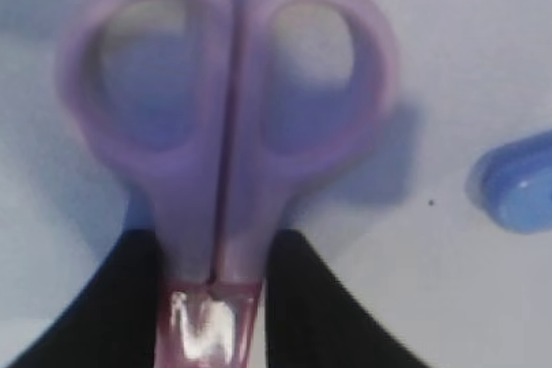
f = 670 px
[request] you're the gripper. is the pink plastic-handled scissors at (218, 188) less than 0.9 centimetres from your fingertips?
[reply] Nope
